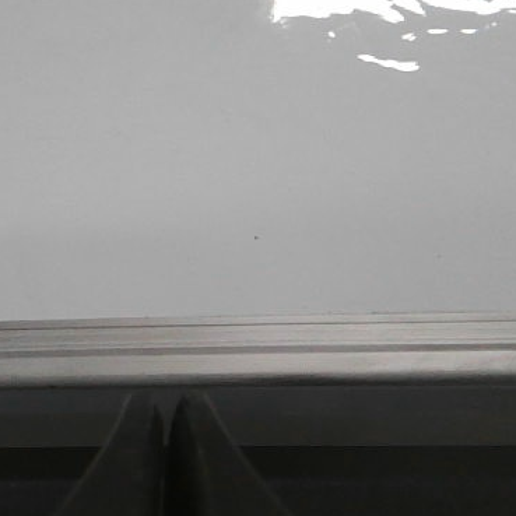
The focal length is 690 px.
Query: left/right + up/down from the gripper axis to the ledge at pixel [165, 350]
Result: 2 mm to the right and 31 mm down.
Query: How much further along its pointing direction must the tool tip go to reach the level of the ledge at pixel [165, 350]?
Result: 87 mm.
